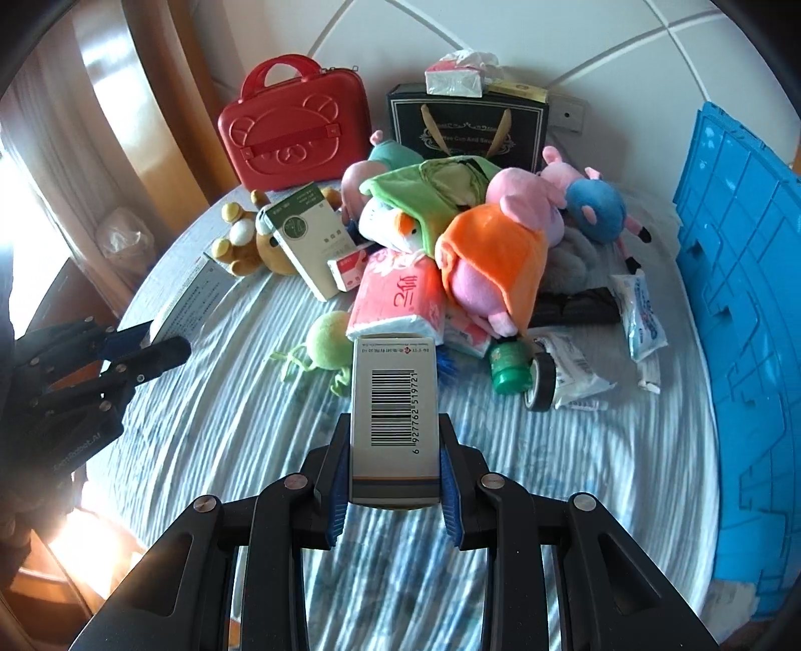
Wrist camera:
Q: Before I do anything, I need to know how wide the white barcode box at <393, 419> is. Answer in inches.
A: roughly 1.1 inches
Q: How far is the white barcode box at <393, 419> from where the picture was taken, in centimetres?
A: roughly 10.2 centimetres
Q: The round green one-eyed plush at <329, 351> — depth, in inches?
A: roughly 11.6 inches
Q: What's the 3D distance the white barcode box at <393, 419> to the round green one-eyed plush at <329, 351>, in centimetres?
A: roughly 20.3 centimetres
